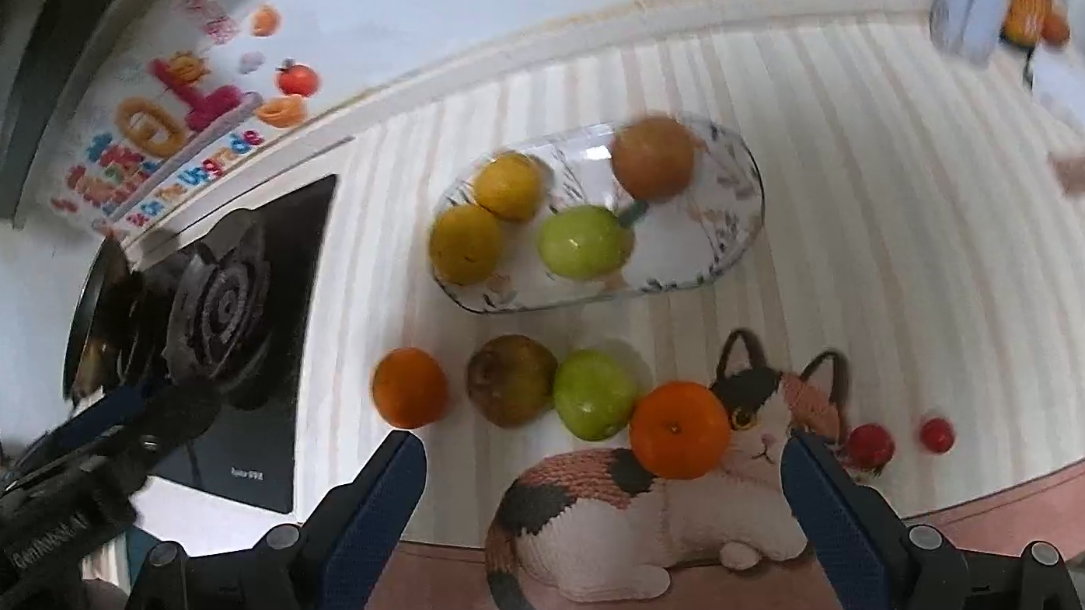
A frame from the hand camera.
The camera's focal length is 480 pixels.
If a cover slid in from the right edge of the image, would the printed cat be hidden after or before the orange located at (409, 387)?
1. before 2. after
1

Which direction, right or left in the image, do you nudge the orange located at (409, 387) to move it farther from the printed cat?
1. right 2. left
2

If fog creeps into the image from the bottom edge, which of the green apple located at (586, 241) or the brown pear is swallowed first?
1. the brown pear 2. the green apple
1

